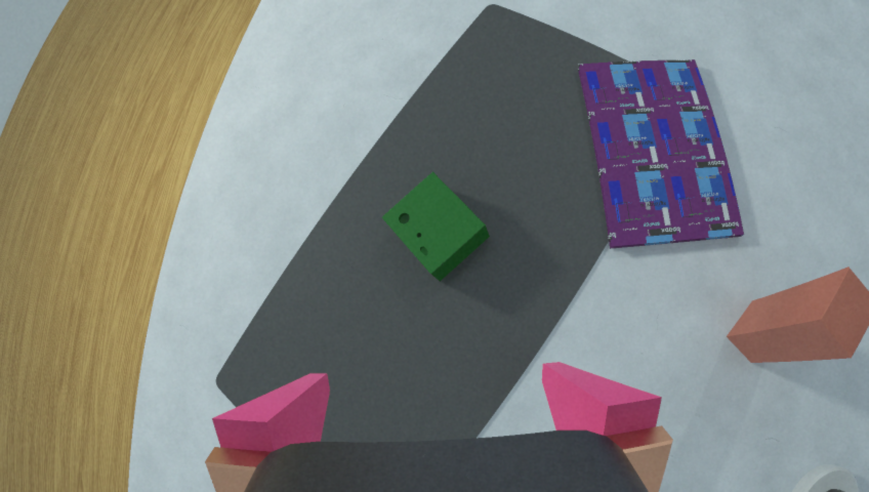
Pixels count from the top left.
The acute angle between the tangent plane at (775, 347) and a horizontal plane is 90 degrees.
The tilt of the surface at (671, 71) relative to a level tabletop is 0 degrees.
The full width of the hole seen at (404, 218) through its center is 11 millimeters.
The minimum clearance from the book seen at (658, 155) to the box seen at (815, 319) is 64 millimeters.
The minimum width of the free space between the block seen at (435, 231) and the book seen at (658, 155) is 114 millimeters.
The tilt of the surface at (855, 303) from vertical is 90 degrees.
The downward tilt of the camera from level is 71 degrees.
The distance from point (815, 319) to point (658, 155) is 236 millimeters.
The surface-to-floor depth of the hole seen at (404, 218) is 5 millimeters.
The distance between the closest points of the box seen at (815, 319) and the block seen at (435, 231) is 252 millimeters.
